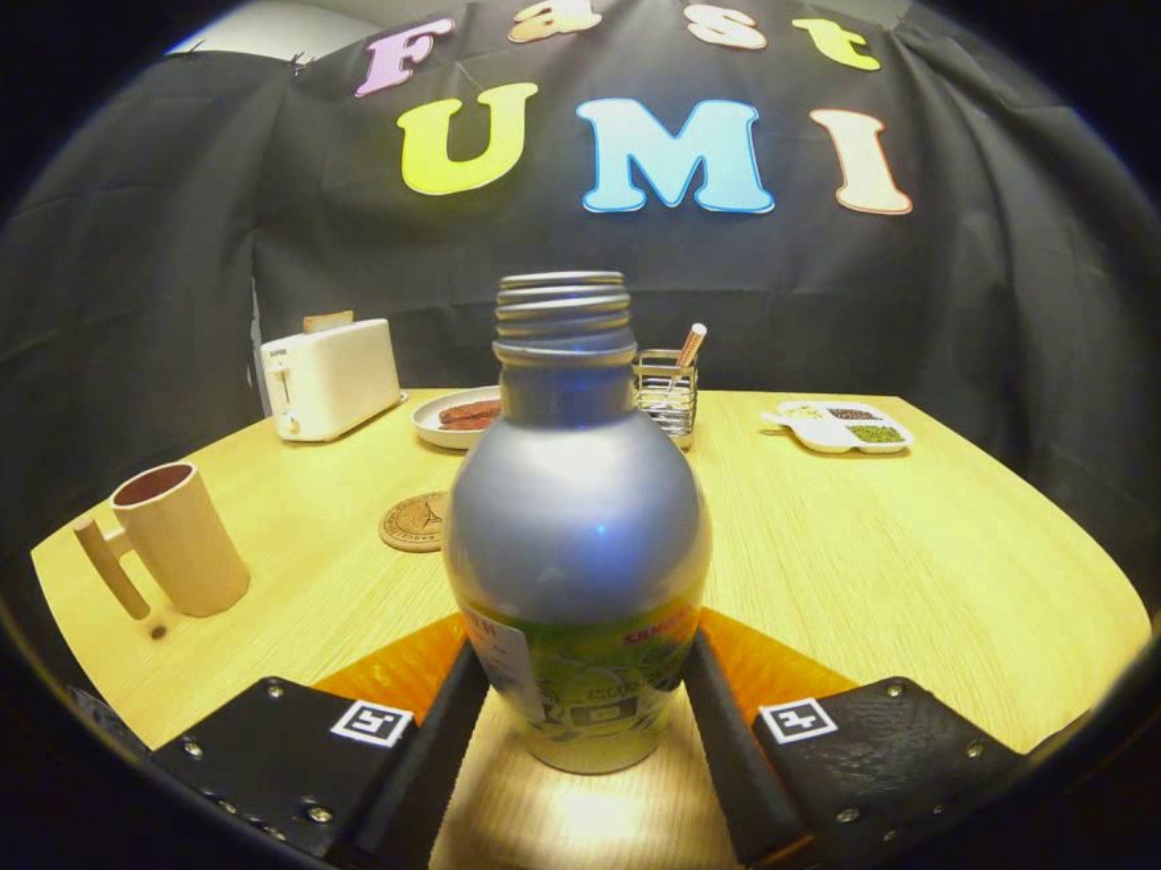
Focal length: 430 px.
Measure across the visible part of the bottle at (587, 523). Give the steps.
Actual size ~ 5.6 cm
Edges: (447, 523), (708, 523)
Size in pixels = 708 - 447 = 261 px
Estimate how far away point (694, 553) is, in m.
0.088
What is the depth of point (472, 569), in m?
0.083
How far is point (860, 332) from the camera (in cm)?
62.0
